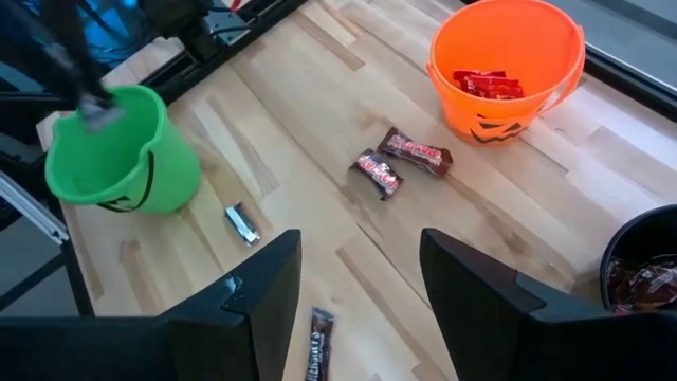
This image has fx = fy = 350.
<question>Estimate how much forward motion is left before the fingertips draw level with the black bucket located at 645,264. [millimetres] A rough figure will do.</question>
<answer>174 mm.</answer>
<question>Sideways, where's the black bucket located at 645,264 compared to the fingertips? [millimetres] A rough figure will do.</question>
<answer>272 mm right.</answer>
<question>What's the vertical misalignment between the gripper heading and the black bucket located at 645,264, seen in the wrist cam? [millimetres] A rough figure will do.</question>
<answer>118 mm down.</answer>
